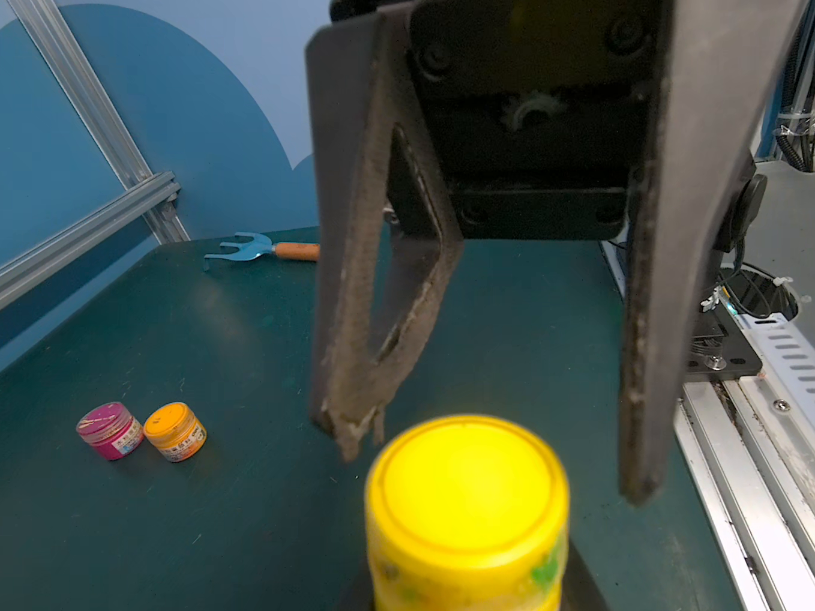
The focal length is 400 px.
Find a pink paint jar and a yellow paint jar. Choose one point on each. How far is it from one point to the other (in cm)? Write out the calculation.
Pink paint jar: at (107, 428), depth ≈ 32.3 cm
Yellow paint jar: at (467, 485), depth ≈ 6.6 cm
Gap in the image plane ≈ 29.6 cm
Depth gap = 32.3 − 6.6 = 25.7 cm
Total distance = √(gap in the image plane² + depth gap²) = √(29.6² + 25.7²) = 39.2 cm
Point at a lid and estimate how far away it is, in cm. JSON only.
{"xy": [167, 423], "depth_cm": 31.2}
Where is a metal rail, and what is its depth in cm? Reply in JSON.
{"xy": [83, 238], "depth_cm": 52.0}
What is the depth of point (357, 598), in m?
0.073
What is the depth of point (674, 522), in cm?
24.8
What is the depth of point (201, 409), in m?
0.364
